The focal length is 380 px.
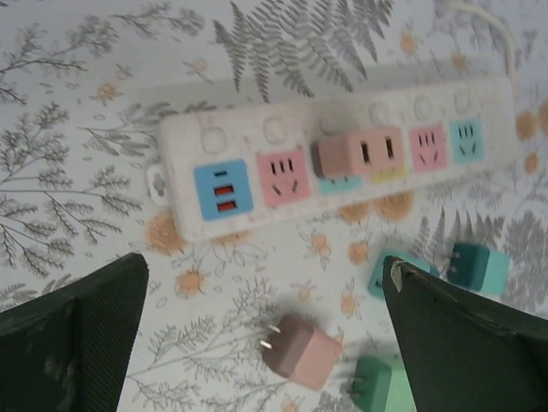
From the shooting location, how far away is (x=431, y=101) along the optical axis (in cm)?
30.2

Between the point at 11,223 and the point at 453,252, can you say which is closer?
the point at 11,223

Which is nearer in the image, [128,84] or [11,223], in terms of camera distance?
[11,223]

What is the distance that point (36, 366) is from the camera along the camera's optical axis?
7.6 centimetres

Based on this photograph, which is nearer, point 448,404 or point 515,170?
point 448,404

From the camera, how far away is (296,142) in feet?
0.847

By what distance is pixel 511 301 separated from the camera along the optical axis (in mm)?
393

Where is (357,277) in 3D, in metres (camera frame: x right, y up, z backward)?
(0.069, -0.059, -0.318)

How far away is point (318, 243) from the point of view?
30.3 cm

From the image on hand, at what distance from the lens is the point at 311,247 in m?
0.300

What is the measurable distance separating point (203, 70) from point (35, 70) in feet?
0.337

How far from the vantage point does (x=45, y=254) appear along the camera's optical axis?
228mm

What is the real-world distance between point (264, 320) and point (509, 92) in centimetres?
28.3

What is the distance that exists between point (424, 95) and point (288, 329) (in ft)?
0.673

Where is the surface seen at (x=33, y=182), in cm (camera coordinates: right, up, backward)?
(-14.5, 1.4, -22.5)

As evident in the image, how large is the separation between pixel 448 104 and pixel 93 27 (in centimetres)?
26.4

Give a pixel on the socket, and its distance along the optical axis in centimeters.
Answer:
[341,157], 23.0 centimeters

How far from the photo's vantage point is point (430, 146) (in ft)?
0.997
